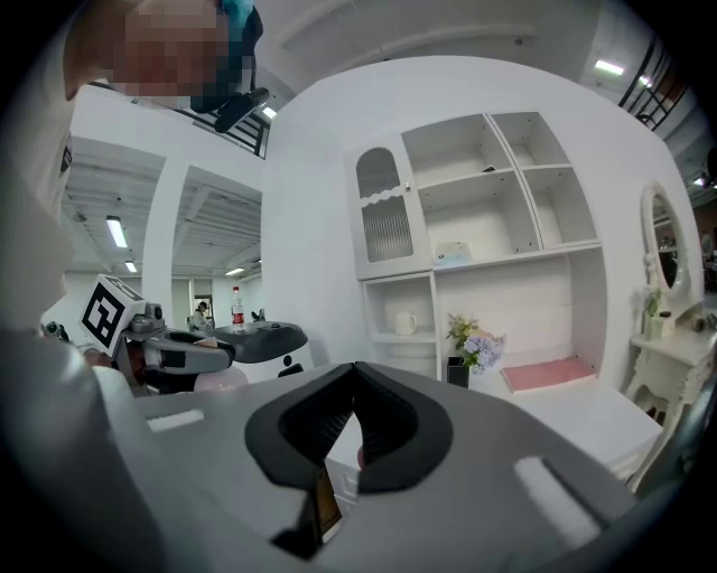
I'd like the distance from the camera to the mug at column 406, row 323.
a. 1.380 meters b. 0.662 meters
b
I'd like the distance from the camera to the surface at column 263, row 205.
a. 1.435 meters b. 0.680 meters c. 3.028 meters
a
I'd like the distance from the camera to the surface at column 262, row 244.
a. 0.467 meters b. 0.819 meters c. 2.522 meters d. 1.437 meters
d
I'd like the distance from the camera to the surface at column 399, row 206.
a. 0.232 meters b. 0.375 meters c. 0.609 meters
c
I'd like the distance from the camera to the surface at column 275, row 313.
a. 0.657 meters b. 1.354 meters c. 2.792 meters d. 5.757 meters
b
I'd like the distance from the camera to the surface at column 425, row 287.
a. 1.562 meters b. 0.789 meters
b
